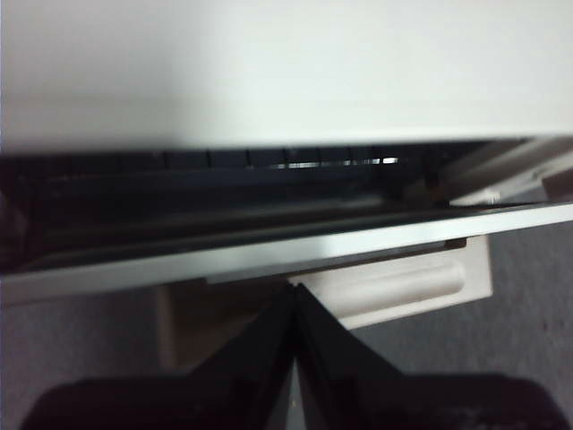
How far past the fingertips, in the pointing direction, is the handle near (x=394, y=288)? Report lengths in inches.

2.0 in

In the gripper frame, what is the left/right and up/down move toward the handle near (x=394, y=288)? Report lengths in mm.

right 43 mm, down 22 mm

